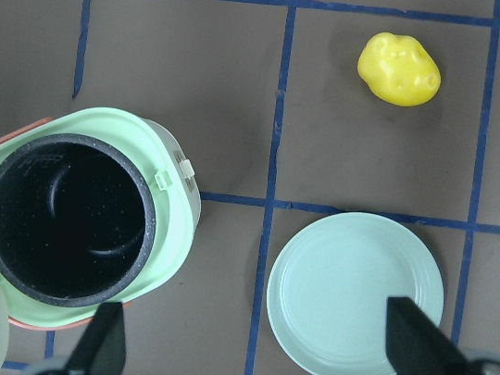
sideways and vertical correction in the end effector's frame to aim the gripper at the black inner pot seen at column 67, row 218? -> left by 18 centimetres, down by 4 centimetres
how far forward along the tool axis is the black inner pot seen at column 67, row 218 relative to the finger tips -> 29 centimetres
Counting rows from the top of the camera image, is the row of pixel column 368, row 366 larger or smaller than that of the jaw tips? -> larger
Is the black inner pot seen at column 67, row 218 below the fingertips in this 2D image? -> no
